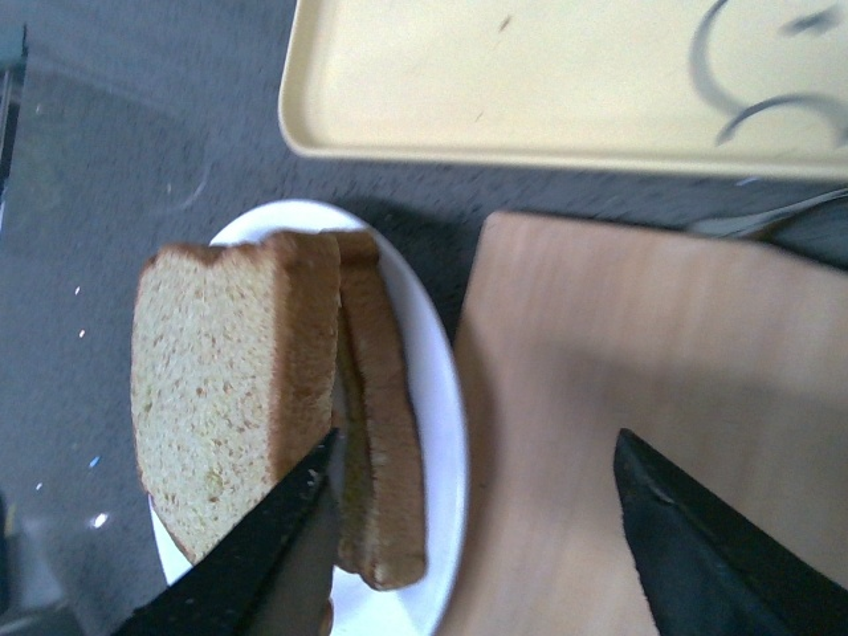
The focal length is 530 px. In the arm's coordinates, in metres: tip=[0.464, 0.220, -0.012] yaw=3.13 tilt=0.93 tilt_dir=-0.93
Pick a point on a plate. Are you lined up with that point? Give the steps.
Plate: at (411, 610)
Spot straight below the gripper: (576, 436)
Offset right in the picture ~ -0.051 m
Offset up in the picture ~ -0.054 m
Picture right, in the arm's axes = (cos(yaw), sin(yaw)) = (cos(3.13), sin(3.13)) = (-1.000, 0.012)
Picture up, in the arm's axes = (-sin(yaw), cos(yaw)) = (-0.012, -1.000)
Move = offset right * picture right + offset up * picture up = -0.051 * (-1.000, 0.012) + (-0.054) * (-0.012, -1.000) = (0.052, 0.053) m
New position = tip + move = (0.464, 0.220) + (0.052, 0.053) = (0.516, 0.273) m
Distance to move = sqrt(0.052**2 + 0.053**2) = 0.074 m
Lined up (within 0.02 m)? 0.074 >= 0.02, so no
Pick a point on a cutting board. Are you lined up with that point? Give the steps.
Cutting board: at (705, 345)
Spot straight below the gripper: (576, 436)
Offset right in the picture ~ 0.033 m
Offset up in the picture ~ 0.021 m
Picture right, in the arm's axes = (cos(yaw), sin(yaw)) = (cos(3.13), sin(3.13)) = (-1.000, 0.012)
Picture up, in the arm's axes = (-sin(yaw), cos(yaw)) = (-0.012, -1.000)
Move = offset right * picture right + offset up * picture up = 0.033 * (-1.000, 0.012) + 0.021 * (-0.012, -1.000) = (-0.033, -0.021) m
New position = tip + move = (0.464, 0.220) + (-0.033, -0.021) = (0.431, 0.199) m
Distance to move = sqrt((-0.033)**2 + (-0.021)**2) = 0.039 m
Lined up (within 0.02 m)? 0.039 >= 0.02, so no
